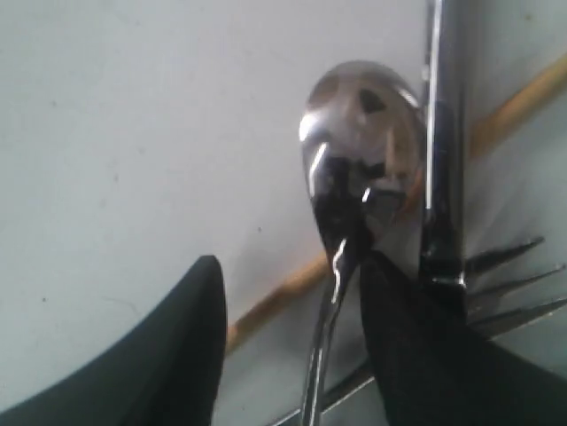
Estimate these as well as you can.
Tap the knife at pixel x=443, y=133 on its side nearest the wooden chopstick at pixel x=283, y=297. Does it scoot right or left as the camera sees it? right
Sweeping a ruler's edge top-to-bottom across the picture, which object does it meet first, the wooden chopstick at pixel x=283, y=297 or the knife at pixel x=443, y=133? the knife
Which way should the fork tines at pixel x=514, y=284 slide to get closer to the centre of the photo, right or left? left
